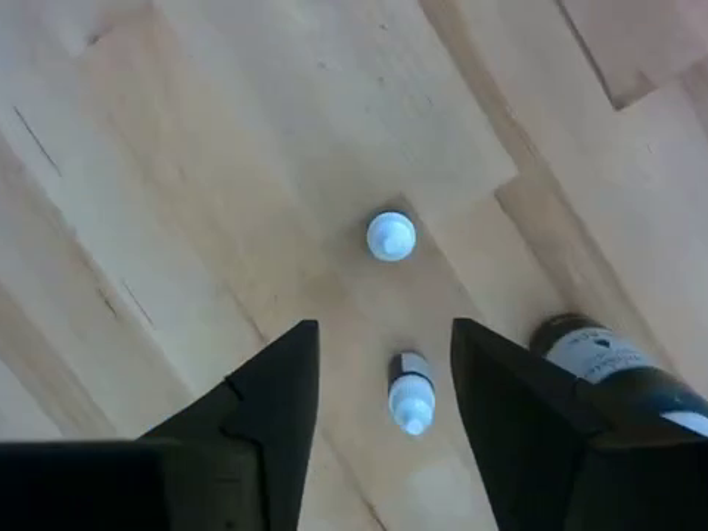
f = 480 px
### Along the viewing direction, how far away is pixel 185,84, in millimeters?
About 200 millimeters.

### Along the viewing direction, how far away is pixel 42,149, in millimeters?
About 209 millimeters.

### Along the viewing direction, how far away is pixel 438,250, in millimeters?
About 205 millimeters.

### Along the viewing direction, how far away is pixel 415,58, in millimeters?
About 192 millimeters.

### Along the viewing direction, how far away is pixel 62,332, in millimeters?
About 225 millimeters.

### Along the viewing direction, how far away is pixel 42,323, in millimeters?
About 225 millimeters.

